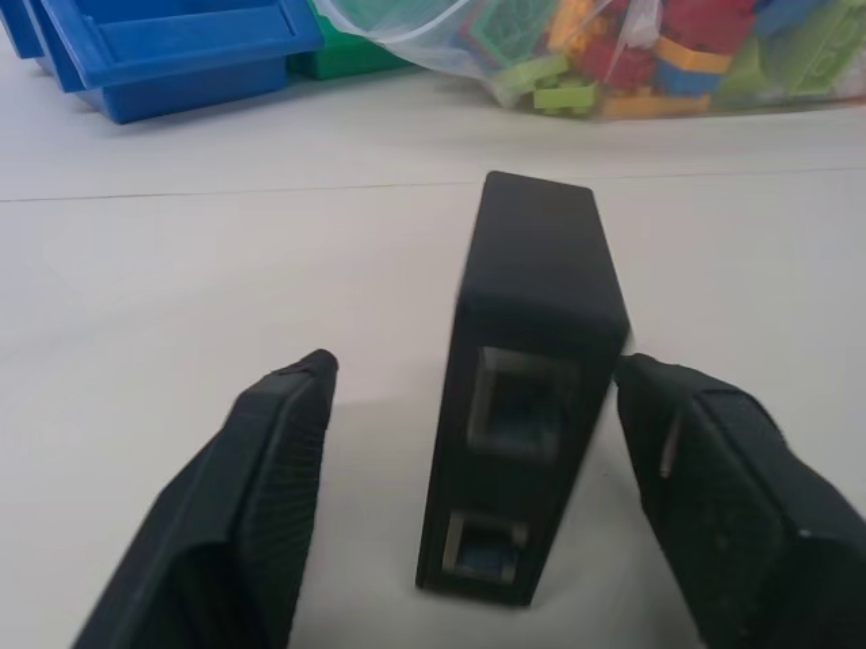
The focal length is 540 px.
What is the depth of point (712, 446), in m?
0.069
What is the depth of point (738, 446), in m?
0.066
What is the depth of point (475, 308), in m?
0.067
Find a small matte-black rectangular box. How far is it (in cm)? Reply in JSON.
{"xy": [539, 334], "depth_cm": 6.7}
